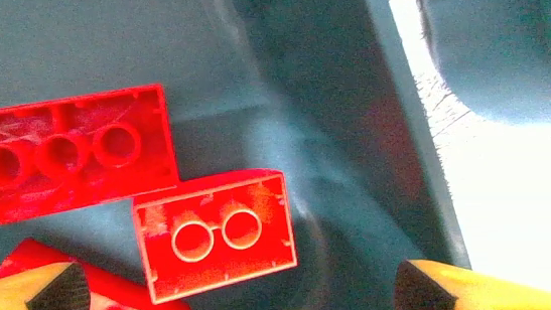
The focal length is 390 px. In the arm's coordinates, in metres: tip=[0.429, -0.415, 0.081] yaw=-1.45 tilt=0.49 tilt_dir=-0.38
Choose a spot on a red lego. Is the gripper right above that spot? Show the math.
Red lego: pixel (213, 231)
Going straight down, the gripper lands at: (217, 244)
Error right in the image: about -0.001 m
Error up in the image: about 0.003 m
Image right, in the arm's axes = (cos(yaw), sin(yaw)) = (cos(-1.45), sin(-1.45)) = (0.121, -0.993)
Image up, in the arm's axes = (-sin(yaw), cos(yaw)) = (0.993, 0.121)
Move = error right * image right + error up * image up = -0.001 * (0.121, -0.993) + 0.003 * (0.993, 0.121) = (0.003, 0.001) m
Goal = tip + move = (0.429, -0.415) + (0.003, 0.001) = (0.432, -0.414) m
Length of the move = sqrt(0.003^2 + 0.001^2) = 0.003 m
Lined up (within 0.02 m)? 0.003 < 0.02, so yes
